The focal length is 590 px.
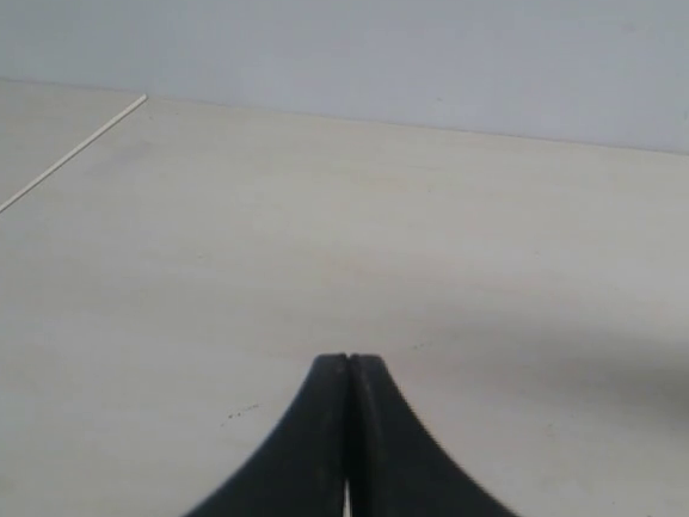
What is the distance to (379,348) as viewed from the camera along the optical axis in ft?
1.23

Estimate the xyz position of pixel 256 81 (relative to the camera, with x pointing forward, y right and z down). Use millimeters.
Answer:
(668, -101, -202)

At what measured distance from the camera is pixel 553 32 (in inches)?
23.04

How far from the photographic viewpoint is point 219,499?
0.227 feet

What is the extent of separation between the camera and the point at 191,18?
2.100 feet

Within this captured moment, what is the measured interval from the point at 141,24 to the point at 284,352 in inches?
18.42

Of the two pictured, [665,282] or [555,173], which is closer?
[665,282]

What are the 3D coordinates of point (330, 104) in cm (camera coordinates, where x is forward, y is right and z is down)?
(66.9, -1.6, -17.6)

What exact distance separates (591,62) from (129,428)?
0.54 metres

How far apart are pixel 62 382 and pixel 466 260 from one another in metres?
0.29

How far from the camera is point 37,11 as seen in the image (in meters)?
0.67

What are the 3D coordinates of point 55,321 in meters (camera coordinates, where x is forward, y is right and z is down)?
(0.382, -0.185, 0.040)

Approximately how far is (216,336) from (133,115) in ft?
1.25

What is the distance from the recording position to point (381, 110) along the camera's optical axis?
662 millimetres

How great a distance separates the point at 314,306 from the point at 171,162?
0.25 m

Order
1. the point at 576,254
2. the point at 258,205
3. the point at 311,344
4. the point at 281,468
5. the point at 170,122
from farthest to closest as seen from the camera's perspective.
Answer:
the point at 170,122, the point at 258,205, the point at 576,254, the point at 311,344, the point at 281,468

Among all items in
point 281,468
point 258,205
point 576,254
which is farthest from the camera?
point 258,205

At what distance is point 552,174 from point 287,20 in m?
0.32

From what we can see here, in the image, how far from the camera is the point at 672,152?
632 millimetres

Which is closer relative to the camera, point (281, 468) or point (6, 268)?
point (281, 468)

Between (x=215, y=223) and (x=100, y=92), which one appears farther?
(x=100, y=92)

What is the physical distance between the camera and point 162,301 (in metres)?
0.40

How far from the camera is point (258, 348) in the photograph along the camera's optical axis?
370 mm
